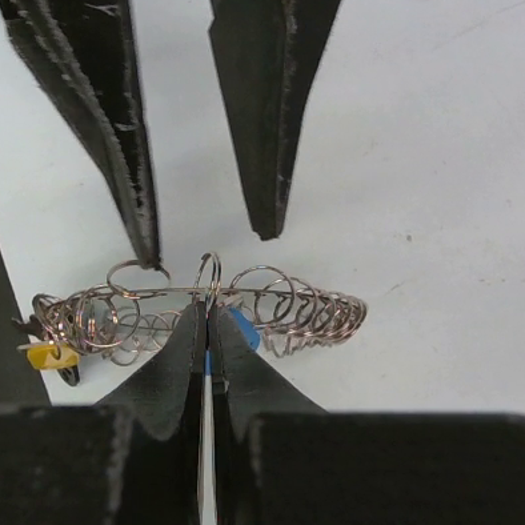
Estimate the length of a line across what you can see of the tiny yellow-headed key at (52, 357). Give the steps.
True span ≈ 2.9 cm
Opposite edges: (27, 357), (79, 357)
Span in pixels = 79 - 27 = 52 px
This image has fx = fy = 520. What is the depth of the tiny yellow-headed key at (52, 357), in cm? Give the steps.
Depth = focal length * true span / span in pixels = 520 * 2.9 / 52 = 29.0 cm
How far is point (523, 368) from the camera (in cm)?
33.4
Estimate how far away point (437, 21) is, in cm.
40.6
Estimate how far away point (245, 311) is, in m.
0.315
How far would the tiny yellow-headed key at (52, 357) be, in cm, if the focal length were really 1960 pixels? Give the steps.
Depth = focal length * true span / span in pixels = 1960 * 2.9 / 52 = 109.3 cm
